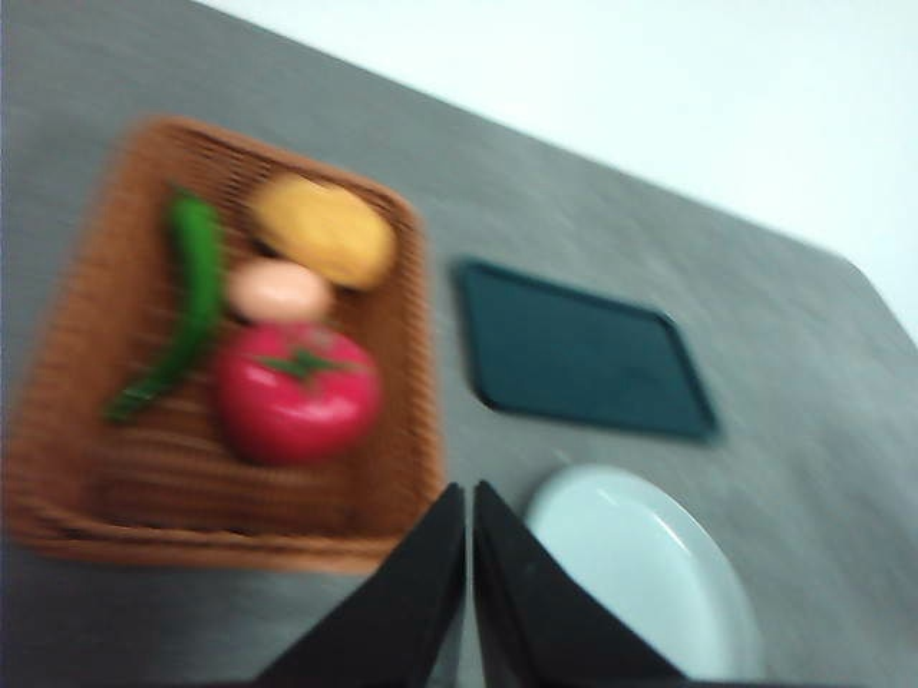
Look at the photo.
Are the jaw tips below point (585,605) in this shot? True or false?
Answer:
False.
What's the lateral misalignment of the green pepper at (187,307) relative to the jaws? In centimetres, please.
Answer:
Just about 16.4 cm left.
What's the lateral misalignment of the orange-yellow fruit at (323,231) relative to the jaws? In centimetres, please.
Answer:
Just about 9.7 cm left.
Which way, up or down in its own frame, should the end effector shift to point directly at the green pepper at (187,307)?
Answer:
Move down.
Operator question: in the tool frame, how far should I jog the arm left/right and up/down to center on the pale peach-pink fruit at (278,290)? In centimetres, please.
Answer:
It's 11.9 cm left and 3.8 cm down.
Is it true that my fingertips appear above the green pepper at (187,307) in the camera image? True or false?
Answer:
False.
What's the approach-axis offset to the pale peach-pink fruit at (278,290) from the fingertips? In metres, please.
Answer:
Around 0.283 m to go.
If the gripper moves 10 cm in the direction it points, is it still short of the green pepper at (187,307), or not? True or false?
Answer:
True.
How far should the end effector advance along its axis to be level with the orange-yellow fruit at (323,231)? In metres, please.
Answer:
Approx. 0.320 m.
